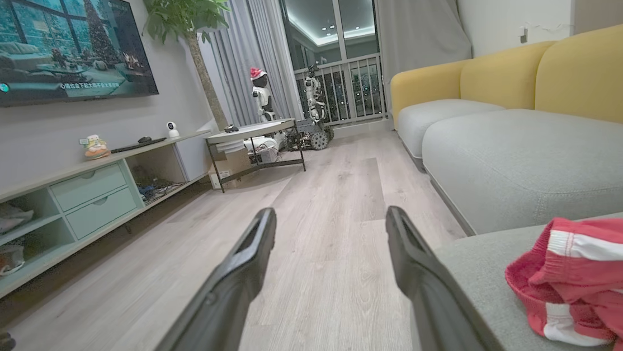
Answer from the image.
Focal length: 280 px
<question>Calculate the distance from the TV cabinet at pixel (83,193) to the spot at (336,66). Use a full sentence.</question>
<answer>The vector from the TV cabinet at pixel (83,193) to the spot at (336,66) has a length of 332 cm.</answer>
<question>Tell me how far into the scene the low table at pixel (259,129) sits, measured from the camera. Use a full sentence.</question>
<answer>The distance between the lens and the low table at pixel (259,129) is 232 cm.</answer>
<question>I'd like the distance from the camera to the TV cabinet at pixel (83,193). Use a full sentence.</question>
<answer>From the viewpoint of this photo, the TV cabinet at pixel (83,193) is 152 cm away.</answer>
